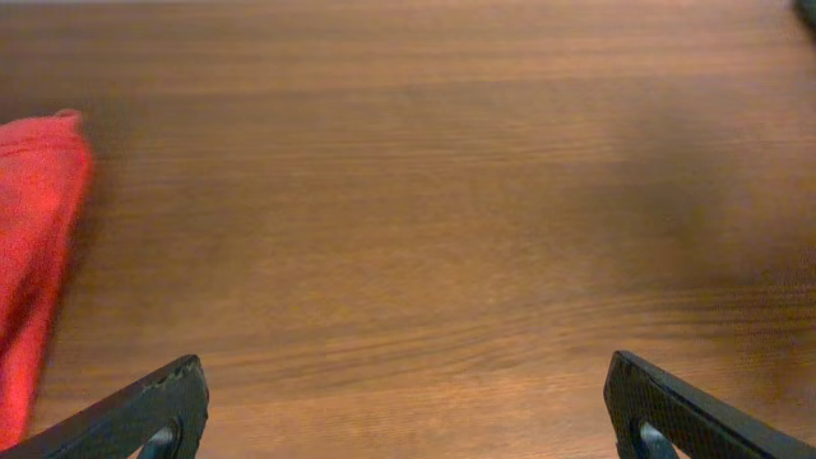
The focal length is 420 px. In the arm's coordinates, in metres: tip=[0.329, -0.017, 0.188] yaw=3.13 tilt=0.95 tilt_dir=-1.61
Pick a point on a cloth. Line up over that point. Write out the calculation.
Cloth: at (43, 147)
Going straight down, the gripper lands at: (392, 424)
Error right in the picture ≈ -0.257 m
Error up in the picture ≈ 0.175 m
Picture right, in the arm's axes = (cos(yaw), sin(yaw)) = (cos(3.13), sin(3.13)) = (-1.000, 0.012)
Picture up, in the arm's axes = (-sin(yaw), cos(yaw)) = (-0.012, -1.000)
Move = error right × picture right + error up × picture up = -0.257 × (-1.000, 0.012) + 0.175 × (-0.012, -1.000) = (0.255, -0.178) m
Target = tip + move = (0.329, -0.017) + (0.255, -0.178) = (0.584, -0.195) m
Length of the move = √(0.255² + (-0.178)²) = 0.311 m
Already lined up (within 0.02 m)? 0.311 ≥ 0.02, so no
